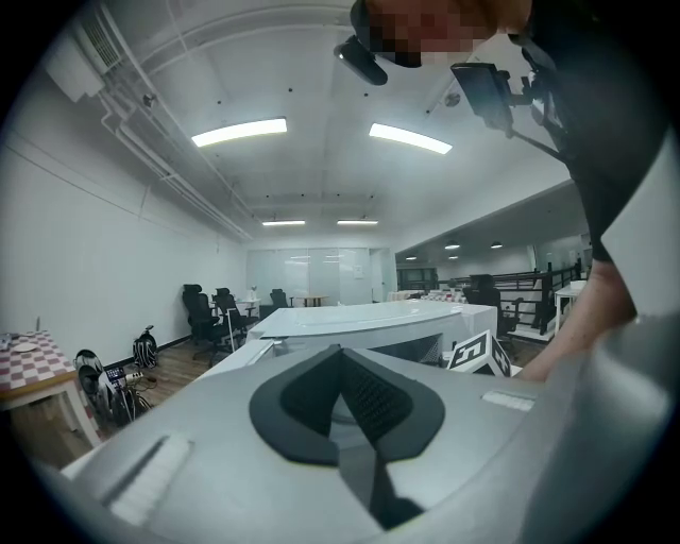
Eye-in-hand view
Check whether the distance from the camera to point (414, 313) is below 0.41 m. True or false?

true

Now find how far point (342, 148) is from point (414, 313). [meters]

3.64 m

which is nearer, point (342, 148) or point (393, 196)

point (342, 148)

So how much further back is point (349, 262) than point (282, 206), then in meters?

0.97 m

